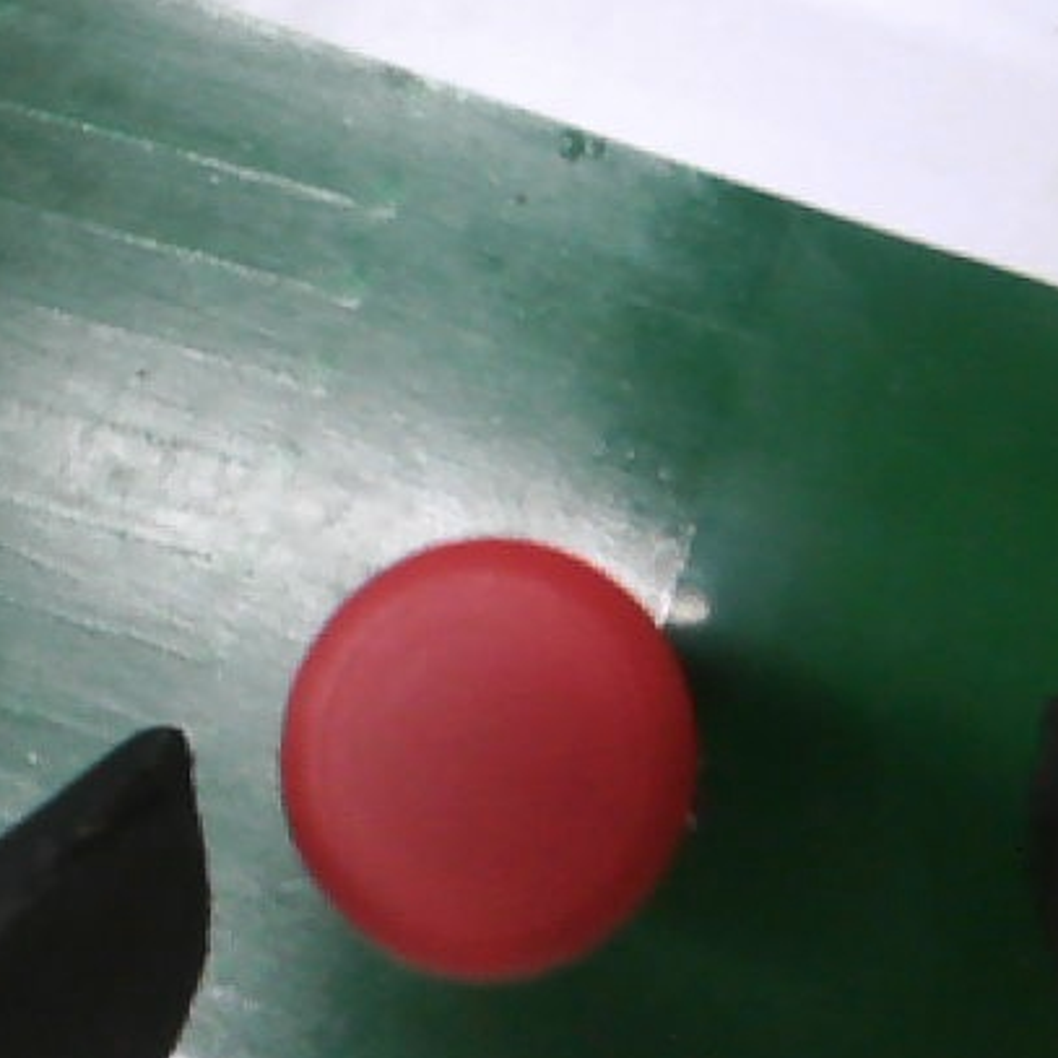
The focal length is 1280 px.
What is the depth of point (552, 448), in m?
0.194
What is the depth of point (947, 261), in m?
0.198
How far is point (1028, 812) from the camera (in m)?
0.185
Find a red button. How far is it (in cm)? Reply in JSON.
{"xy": [490, 755], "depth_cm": 11.0}
